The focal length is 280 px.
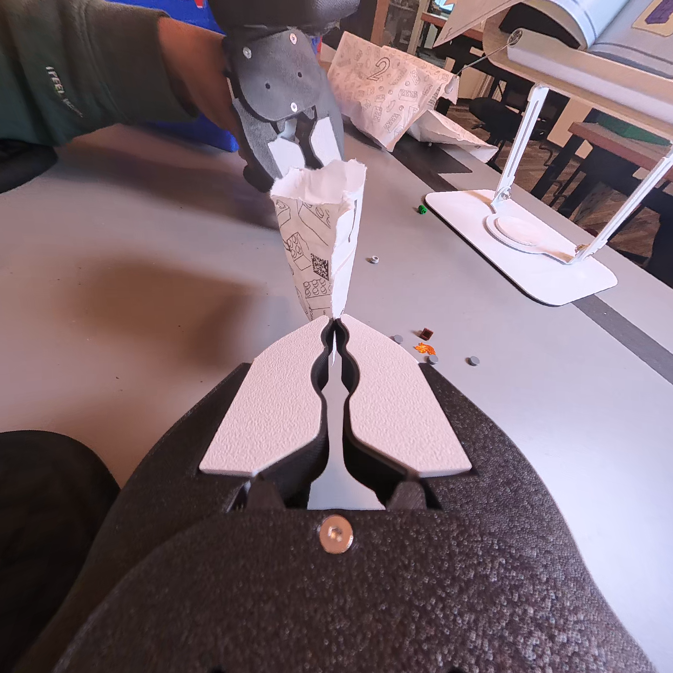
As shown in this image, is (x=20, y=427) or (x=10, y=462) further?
(x=20, y=427)

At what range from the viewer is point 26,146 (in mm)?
271

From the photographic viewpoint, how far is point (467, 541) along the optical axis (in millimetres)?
49

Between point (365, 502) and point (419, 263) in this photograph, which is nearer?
point (365, 502)

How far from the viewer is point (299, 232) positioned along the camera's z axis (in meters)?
0.123

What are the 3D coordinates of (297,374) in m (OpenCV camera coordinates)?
(-0.013, 0.012, 0.091)

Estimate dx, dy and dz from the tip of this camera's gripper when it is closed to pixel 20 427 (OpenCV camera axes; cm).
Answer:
(-16.1, 5.5, 0.0)

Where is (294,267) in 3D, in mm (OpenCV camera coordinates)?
(-21, -35, 141)

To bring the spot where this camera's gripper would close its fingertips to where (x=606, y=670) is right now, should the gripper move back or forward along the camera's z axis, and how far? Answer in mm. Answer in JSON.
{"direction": "back", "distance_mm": 107}

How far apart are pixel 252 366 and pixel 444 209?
1.252ft

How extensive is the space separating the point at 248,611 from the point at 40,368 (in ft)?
0.662

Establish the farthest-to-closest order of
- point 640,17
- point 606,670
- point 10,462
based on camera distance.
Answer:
point 640,17 → point 10,462 → point 606,670

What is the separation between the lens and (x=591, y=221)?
243.4cm

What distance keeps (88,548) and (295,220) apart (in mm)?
155

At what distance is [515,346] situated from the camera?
24.8 cm

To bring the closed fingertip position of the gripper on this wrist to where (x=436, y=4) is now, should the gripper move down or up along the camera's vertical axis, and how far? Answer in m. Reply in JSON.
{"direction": "up", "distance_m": 4.757}

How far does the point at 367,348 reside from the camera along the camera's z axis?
103mm

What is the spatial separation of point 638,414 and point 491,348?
122 mm

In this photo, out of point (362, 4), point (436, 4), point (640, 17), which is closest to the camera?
point (640, 17)

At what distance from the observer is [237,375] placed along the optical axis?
0.298ft

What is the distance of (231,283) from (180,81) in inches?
7.10

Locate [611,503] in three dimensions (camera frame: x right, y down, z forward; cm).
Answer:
(17.3, 10.5, 17.7)

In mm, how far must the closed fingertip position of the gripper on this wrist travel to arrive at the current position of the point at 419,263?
190

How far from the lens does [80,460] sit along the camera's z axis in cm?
13.1

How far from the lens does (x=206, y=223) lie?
0.902ft

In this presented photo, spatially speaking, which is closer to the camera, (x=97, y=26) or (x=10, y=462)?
(x=10, y=462)

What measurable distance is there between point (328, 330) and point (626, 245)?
3240 millimetres
